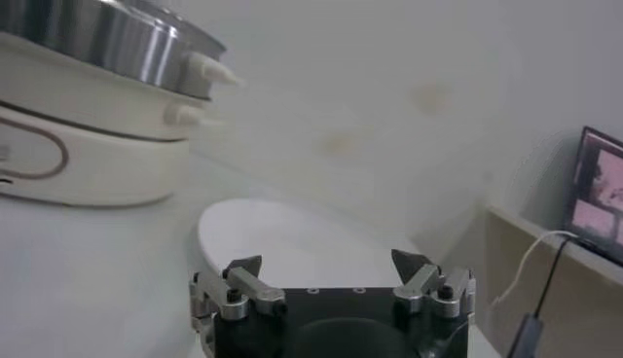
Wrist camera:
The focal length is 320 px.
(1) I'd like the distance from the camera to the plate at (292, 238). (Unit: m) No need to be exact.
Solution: 0.48 m
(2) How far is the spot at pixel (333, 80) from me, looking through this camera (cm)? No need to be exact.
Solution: 71 cm
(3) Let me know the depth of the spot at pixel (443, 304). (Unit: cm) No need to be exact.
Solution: 15 cm
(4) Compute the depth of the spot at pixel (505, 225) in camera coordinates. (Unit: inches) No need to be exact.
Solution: 30 in
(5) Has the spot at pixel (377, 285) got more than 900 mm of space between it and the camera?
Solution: No
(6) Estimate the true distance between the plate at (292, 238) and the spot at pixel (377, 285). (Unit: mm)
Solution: 138 mm
